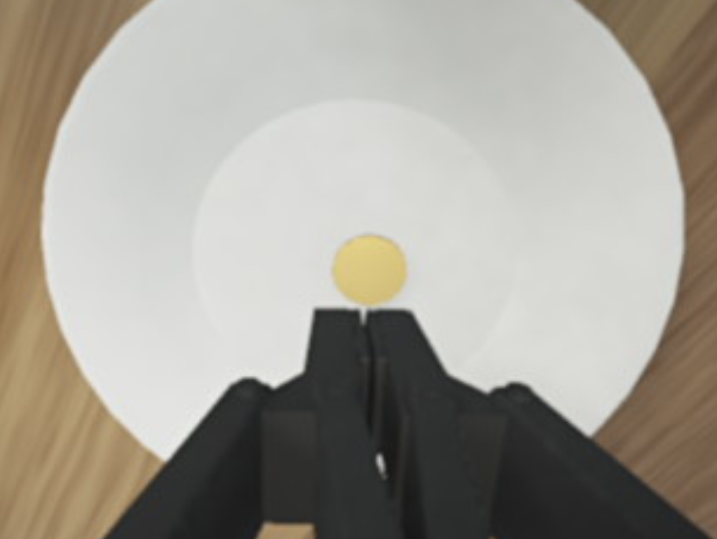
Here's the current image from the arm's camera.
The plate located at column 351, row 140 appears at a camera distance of 0.18 m.
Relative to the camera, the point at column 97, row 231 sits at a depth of 0.17 m.
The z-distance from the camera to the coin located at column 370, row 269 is 0.19 m.
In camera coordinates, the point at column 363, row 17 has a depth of 0.16 m.
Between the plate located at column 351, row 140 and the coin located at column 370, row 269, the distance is 0.04 m.
